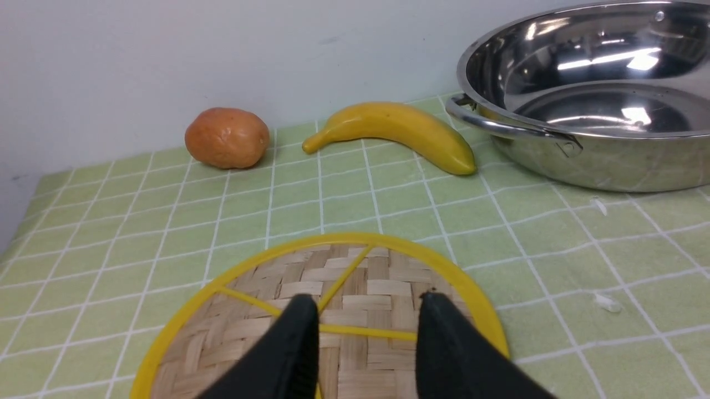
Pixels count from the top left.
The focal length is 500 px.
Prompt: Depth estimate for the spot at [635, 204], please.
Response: About 14.7 inches.

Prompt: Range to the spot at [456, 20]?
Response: About 20.7 inches.

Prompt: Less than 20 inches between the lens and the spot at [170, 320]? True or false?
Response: True.

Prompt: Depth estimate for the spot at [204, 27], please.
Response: About 19.5 inches.

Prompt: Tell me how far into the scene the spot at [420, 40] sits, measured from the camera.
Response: About 21.0 inches.

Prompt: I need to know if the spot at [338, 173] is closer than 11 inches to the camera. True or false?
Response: False.

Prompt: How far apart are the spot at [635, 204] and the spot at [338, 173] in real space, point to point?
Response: About 9.7 inches.

